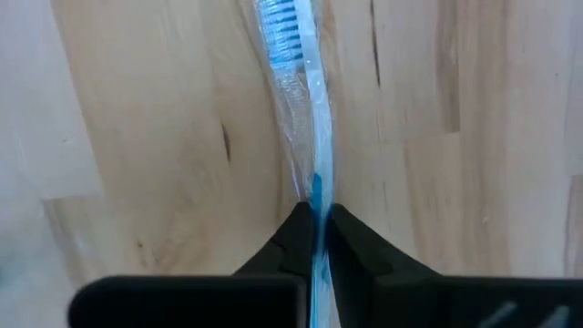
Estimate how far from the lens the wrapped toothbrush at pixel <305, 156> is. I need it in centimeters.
10
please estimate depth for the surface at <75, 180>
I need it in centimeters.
10
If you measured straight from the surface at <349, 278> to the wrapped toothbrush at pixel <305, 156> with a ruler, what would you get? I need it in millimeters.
45
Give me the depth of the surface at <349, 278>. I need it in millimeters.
73
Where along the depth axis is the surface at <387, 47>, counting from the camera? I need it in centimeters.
10
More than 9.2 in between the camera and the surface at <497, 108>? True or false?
False.
